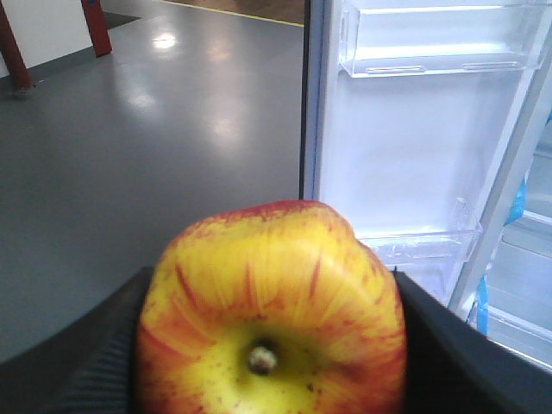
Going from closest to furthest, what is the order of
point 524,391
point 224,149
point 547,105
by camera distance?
1. point 524,391
2. point 547,105
3. point 224,149

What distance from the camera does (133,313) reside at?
0.296 ft

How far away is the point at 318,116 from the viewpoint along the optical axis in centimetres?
69.2

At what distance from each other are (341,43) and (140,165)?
78.02 inches

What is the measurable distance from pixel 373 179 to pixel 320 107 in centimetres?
19.0

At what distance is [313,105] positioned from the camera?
0.691 meters

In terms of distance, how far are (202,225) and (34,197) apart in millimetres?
2409

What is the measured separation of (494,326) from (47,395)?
131.3 centimetres

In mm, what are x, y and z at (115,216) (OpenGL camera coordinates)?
(-764, -111, -2047)

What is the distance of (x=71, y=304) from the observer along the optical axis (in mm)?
1639

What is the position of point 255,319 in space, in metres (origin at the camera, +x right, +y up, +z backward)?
(-0.004, -0.026, -0.087)

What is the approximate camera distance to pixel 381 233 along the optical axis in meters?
0.855

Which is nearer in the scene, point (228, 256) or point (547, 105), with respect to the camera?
point (228, 256)

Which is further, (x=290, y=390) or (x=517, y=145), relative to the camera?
(x=517, y=145)

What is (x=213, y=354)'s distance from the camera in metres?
0.088

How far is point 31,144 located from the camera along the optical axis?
260.5 centimetres

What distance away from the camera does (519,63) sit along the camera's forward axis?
0.609m

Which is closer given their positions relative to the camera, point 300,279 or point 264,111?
point 300,279

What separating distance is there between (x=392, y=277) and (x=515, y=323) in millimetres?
1227

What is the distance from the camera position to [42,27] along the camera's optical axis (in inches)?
126.23

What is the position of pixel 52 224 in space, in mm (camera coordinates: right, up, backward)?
(-1044, -145, -2014)

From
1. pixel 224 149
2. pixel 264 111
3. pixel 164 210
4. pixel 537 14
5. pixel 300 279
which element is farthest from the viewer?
pixel 264 111

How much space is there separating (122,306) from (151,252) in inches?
72.77
